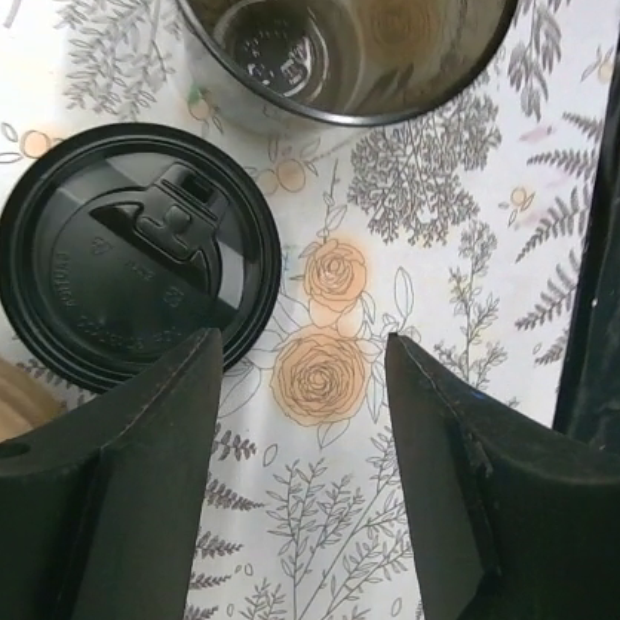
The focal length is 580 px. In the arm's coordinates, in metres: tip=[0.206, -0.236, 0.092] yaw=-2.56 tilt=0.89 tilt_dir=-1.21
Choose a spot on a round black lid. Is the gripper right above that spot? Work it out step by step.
Round black lid: pixel (137, 275)
Going straight down, the gripper lands at: (263, 326)
Error right in the picture ≈ -0.042 m
Error up in the picture ≈ 0.018 m
Picture right, in the arm's axes = (cos(yaw), sin(yaw)) = (cos(-2.56), sin(-2.56)) = (-0.836, -0.549)
Picture up, in the arm's axes = (-sin(yaw), cos(yaw)) = (0.549, -0.836)
Move = error right · picture right + error up · picture up = -0.042 · (-0.836, -0.549) + 0.018 · (0.549, -0.836) = (0.045, 0.008) m
New position = tip + move = (0.206, -0.236) + (0.045, 0.008) = (0.251, -0.228) m
Distance to move = √(0.045² + 0.008²) = 0.046 m
Lined up (within 0.02 m)? 0.046 ≥ 0.02, so no
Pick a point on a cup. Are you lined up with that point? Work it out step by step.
Cup: pixel (335, 5)
Going straight down, the gripper lands at: (263, 326)
Error right in the picture ≈ 0.031 m
Error up in the picture ≈ 0.124 m
Picture right, in the arm's axes = (cos(yaw), sin(yaw)) = (cos(-2.56), sin(-2.56)) = (-0.836, -0.549)
Picture up, in the arm's axes = (-sin(yaw), cos(yaw)) = (0.549, -0.836)
Move = error right · picture right + error up · picture up = 0.031 · (-0.836, -0.549) + 0.124 · (0.549, -0.836) = (0.042, -0.121) m
New position = tip + move = (0.206, -0.236) + (0.042, -0.121) = (0.248, -0.357) m
Distance to move = √(0.042² + (-0.121)²) = 0.128 m
Lined up (within 0.02 m)? 0.128 ≥ 0.02, so no
